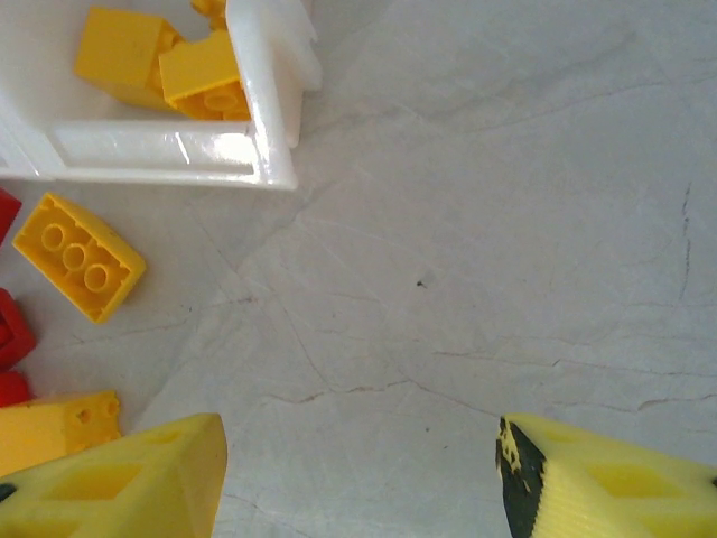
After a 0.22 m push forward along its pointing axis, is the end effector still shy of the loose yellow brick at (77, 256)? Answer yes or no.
No
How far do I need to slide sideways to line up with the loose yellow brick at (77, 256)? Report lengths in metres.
Left 0.134 m
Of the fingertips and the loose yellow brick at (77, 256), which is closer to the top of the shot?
The loose yellow brick at (77, 256)
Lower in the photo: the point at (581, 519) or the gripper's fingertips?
The point at (581, 519)
